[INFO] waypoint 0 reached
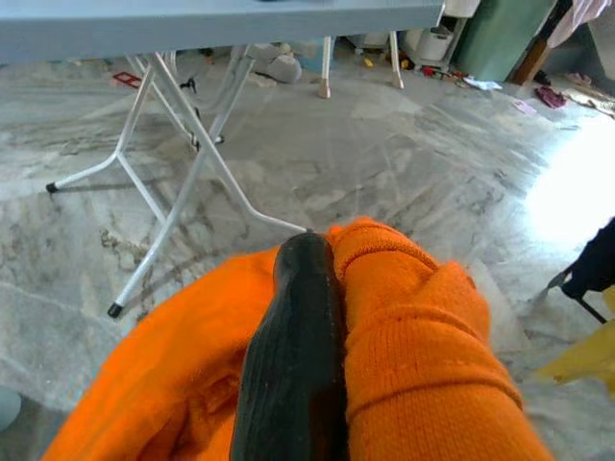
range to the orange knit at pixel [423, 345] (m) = 0.06
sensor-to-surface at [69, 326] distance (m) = 0.93
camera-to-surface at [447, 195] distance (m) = 1.55
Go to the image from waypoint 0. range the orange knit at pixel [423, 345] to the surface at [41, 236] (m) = 1.27
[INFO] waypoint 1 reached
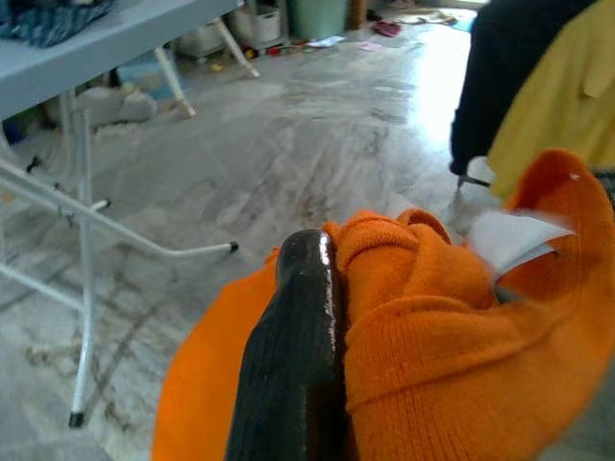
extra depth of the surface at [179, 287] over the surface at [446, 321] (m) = 1.09
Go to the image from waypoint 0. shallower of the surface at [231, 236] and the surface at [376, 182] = surface at [231, 236]
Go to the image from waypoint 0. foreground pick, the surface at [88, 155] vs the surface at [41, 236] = surface at [41, 236]
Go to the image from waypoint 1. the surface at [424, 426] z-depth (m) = 0.05
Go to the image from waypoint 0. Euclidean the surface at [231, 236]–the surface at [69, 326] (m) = 0.48
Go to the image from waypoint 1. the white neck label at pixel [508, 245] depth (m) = 0.10
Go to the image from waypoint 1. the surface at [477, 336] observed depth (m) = 0.06
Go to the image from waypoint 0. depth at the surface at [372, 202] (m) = 1.43
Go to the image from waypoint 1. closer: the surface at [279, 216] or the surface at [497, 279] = surface at [497, 279]
